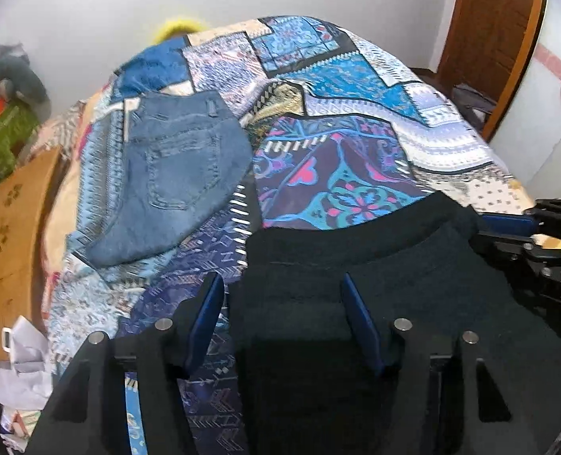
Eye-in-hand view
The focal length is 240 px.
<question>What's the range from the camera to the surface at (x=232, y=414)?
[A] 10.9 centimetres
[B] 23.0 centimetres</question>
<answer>[A] 10.9 centimetres</answer>
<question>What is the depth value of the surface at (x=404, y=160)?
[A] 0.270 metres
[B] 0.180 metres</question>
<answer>[A] 0.270 metres</answer>
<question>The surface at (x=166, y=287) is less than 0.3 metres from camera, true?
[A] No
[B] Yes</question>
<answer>[B] Yes</answer>
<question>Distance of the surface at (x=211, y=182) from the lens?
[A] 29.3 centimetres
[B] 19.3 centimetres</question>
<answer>[A] 29.3 centimetres</answer>
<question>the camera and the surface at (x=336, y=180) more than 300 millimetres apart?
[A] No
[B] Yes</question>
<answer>[A] No</answer>
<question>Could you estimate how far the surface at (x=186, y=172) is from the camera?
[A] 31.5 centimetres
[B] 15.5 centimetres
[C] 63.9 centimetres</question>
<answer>[A] 31.5 centimetres</answer>
